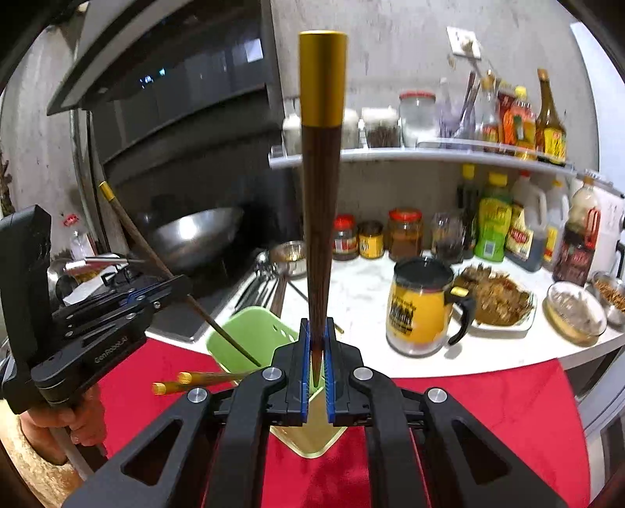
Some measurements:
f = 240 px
From the point at 232,393 to the white counter at pixel 363,289 it is 0.471 meters.
The straight-line distance between the green holder at pixel 250,335 and the yellow mug at pixel 422,308 is 0.220 meters.
The white counter at pixel 363,289 appears at a camera distance of 0.525 meters.
The z-distance from the camera to the green holder at pixel 250,335 is 0.276 meters.
